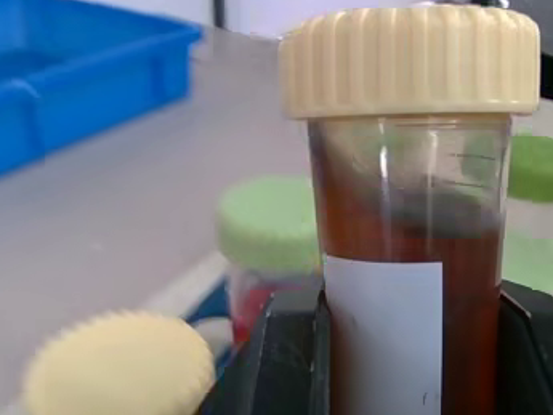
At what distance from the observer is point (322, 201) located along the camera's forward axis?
80mm

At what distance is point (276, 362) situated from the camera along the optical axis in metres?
0.071

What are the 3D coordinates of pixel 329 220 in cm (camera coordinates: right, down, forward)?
(0.7, 0.2, 7.9)

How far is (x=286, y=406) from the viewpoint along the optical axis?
6.3 cm

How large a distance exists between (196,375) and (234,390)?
0.164 ft

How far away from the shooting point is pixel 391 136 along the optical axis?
0.072m

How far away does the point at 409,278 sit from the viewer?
0.240ft

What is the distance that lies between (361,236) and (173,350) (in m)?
0.060

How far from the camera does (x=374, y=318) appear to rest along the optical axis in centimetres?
7.5

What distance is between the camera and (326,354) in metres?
0.073

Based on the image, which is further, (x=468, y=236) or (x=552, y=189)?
(x=552, y=189)

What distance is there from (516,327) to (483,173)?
0.78 inches

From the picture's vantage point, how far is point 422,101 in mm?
69

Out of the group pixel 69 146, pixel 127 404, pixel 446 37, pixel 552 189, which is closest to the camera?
pixel 446 37

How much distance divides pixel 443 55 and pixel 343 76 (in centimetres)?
1.1

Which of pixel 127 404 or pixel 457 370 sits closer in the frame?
pixel 457 370

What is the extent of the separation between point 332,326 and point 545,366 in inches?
1.06

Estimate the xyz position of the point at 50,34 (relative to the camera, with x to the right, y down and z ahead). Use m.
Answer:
(-0.208, -0.160, 0.632)

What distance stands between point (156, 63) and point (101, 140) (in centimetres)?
7.7

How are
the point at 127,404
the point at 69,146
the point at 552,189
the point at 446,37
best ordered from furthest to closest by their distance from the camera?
1. the point at 69,146
2. the point at 552,189
3. the point at 127,404
4. the point at 446,37

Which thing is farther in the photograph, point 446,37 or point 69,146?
point 69,146

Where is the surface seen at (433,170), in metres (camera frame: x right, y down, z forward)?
(0.018, -0.004, 0.072)

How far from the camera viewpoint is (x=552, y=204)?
19.8 cm
